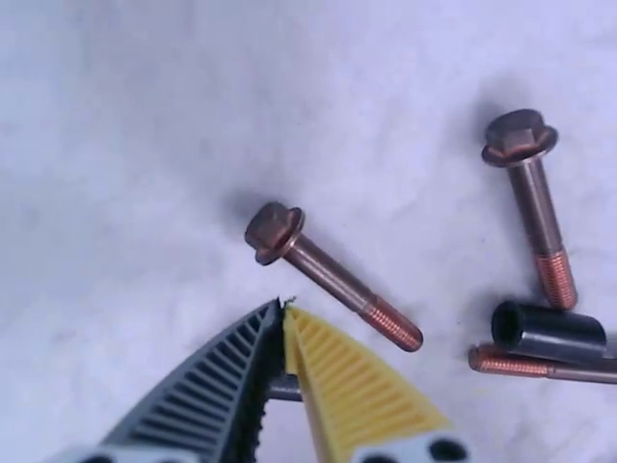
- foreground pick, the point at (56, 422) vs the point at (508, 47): point at (508, 47)
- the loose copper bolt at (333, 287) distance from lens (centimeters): 14.3
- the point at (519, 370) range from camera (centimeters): 15.7
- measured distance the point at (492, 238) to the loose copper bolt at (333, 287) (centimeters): 5.6
